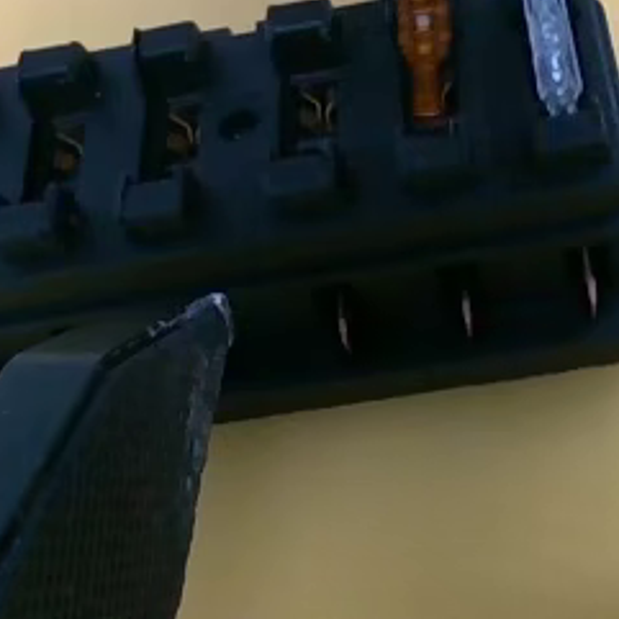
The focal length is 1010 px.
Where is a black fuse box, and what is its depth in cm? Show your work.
Location: (78, 183)
Endpoints: (257, 31), (316, 407)
Span in pixels = sqrt((316 - 257)^2 + (407 - 31)^2) = 381 px
True span: about 4.6 cm
Depth = focal length * true span / span in pixels = 1010 * 4.6 / 381 = 12.2 cm
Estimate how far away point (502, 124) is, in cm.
11.0
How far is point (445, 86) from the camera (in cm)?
11.3
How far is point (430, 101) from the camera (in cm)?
11.2
